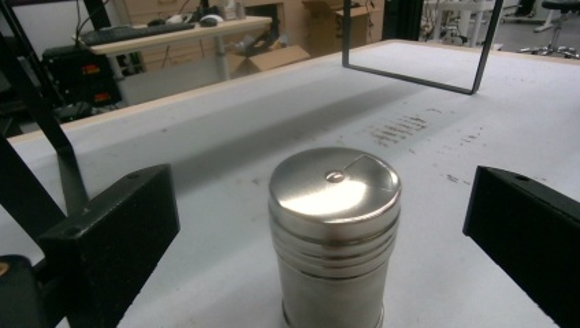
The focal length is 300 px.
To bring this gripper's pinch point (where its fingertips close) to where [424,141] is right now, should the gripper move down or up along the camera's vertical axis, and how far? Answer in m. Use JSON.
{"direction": "up", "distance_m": 0.028}

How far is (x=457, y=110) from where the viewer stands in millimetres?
316

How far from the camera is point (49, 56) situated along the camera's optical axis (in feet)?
7.161

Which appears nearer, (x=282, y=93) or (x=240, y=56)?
(x=282, y=93)

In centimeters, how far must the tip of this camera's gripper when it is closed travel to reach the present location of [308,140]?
17.0

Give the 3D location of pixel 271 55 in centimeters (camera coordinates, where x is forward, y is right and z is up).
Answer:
(225.5, -14.5, 83.2)

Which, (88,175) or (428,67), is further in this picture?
(428,67)

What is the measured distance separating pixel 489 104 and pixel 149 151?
0.360 metres

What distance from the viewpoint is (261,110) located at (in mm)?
351

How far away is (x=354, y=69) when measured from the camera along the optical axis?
46.8 cm

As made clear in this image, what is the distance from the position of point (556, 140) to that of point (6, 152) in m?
0.364

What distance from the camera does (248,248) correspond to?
17.4cm

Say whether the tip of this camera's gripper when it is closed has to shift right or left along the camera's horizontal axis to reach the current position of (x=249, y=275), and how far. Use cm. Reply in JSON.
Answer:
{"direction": "left", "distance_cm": 3.1}

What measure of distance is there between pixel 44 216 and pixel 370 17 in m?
3.008

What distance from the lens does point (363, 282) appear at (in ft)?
0.300

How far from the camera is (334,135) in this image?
0.930 ft

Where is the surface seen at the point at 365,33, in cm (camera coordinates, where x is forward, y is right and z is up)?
(273.9, 69.6, 121.6)

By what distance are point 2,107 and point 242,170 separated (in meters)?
2.822

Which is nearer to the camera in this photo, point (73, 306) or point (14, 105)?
point (73, 306)

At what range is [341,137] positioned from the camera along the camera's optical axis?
28.1 cm

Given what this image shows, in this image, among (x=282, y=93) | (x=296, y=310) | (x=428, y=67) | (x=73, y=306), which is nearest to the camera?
(x=73, y=306)

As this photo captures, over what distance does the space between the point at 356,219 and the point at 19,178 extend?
13.1cm

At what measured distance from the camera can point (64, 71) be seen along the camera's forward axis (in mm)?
2238

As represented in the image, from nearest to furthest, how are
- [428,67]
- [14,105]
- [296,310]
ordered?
[296,310] < [428,67] < [14,105]

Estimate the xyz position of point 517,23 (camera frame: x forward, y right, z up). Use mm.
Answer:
(3986, 3071, 1907)

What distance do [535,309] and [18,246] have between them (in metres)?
0.290

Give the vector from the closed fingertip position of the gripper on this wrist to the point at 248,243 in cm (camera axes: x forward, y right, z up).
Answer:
(6.3, -3.5, -4.0)
